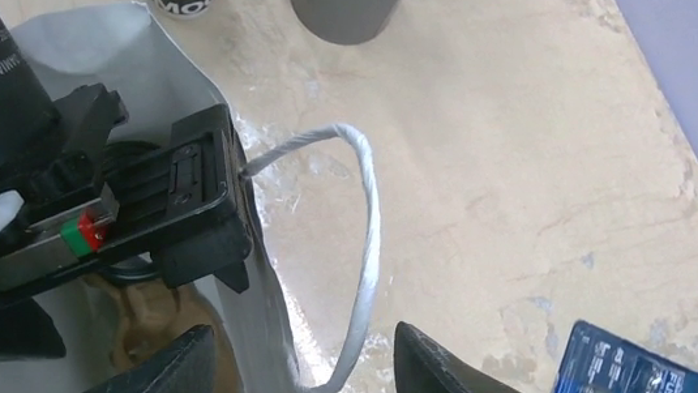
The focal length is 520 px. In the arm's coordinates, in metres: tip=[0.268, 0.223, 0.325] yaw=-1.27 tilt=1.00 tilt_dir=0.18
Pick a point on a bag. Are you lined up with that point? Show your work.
Bag: at (115, 46)
Spot straight below the gripper: (238, 331)
Error right in the image ≈ -0.068 m
Error up in the image ≈ 0.118 m
Image right, in the arm's axes = (cos(yaw), sin(yaw)) = (cos(-1.27), sin(-1.27)) = (0.296, -0.955)
Image up, in the arm's axes = (-sin(yaw), cos(yaw)) = (0.955, 0.296)
Move = error right × image right + error up × image up = -0.068 × (0.296, -0.955) + 0.118 × (0.955, 0.296) = (0.093, 0.100) m
Target = tip + move = (0.268, 0.223) + (0.093, 0.100) = (0.361, 0.323) m
Distance to move = √(0.093² + 0.100²) = 0.137 m
Lined up (within 0.02 m)? 0.137 ≥ 0.02, so no
